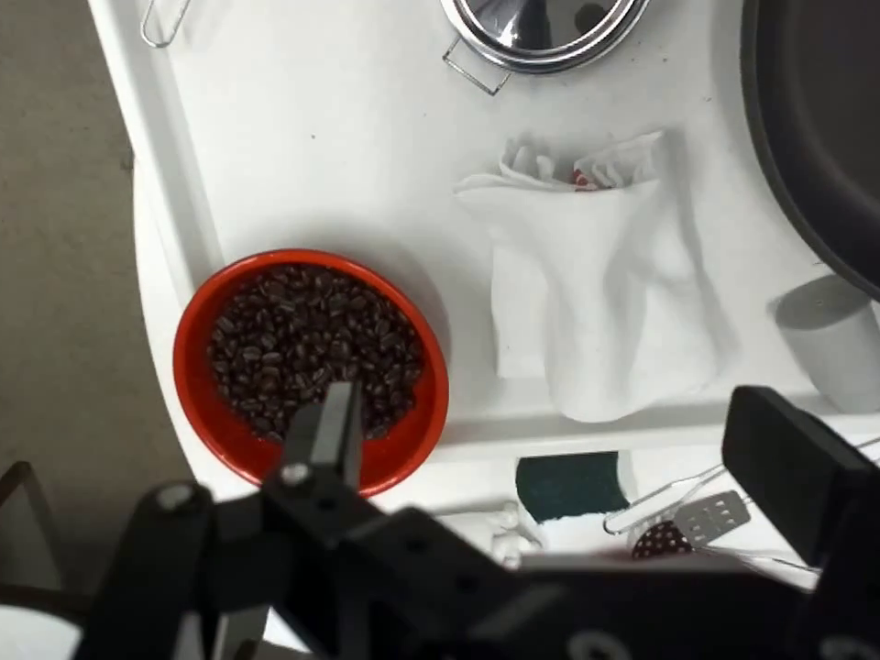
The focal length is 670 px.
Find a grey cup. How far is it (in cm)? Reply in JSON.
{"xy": [839, 344], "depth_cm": 35.0}
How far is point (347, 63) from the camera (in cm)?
37.6
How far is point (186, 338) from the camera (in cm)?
40.3
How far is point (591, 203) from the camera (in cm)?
32.6
